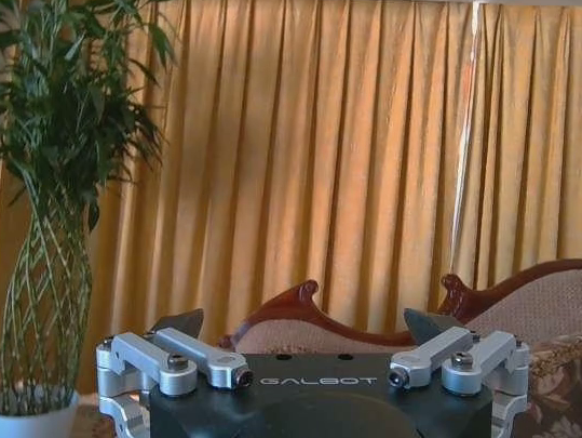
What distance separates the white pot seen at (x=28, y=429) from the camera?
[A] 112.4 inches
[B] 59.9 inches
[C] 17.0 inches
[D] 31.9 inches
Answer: B
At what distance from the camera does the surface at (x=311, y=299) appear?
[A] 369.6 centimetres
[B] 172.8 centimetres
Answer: B
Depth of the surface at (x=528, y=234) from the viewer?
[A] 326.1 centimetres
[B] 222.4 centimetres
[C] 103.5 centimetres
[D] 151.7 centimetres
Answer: B
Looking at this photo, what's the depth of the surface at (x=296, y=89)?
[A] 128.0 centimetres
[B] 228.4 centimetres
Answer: B
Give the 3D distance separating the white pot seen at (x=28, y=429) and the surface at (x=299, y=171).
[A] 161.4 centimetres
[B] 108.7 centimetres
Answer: A
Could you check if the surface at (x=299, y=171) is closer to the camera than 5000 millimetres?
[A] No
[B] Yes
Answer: B
